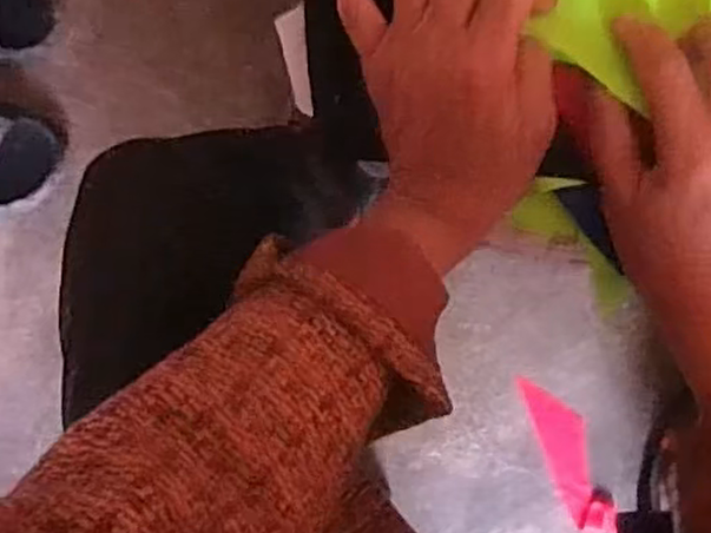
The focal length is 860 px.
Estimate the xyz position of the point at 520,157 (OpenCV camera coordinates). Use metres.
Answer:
(0.071, -0.046, 0.364)

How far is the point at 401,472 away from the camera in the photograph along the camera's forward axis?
2.651ft

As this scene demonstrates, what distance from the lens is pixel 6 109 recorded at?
884mm

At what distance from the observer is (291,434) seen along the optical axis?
327 millimetres

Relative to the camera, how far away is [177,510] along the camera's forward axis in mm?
297

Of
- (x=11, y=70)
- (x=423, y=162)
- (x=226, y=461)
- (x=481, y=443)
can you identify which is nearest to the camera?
(x=226, y=461)

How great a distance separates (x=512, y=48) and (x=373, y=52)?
0.063m

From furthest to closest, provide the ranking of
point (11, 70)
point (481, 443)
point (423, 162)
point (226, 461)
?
point (11, 70) → point (481, 443) → point (423, 162) → point (226, 461)

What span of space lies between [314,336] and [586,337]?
1.685 feet

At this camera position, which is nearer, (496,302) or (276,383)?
(276,383)

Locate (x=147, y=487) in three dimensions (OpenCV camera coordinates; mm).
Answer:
(-69, 74, 290)

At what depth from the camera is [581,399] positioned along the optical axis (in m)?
0.799

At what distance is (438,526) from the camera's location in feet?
2.619

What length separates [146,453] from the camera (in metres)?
0.303

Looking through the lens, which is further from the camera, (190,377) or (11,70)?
(11,70)

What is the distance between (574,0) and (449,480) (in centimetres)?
52.3

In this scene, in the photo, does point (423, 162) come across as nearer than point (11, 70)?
Yes

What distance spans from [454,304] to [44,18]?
512 millimetres

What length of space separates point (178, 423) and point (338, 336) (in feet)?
0.238

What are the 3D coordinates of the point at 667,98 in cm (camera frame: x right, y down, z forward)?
(13.1, -7.0, 35.4)

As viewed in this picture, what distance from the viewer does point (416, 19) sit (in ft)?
1.207

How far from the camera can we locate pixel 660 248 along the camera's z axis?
1.203 feet

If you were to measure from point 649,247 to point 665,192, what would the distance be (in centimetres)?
2.6
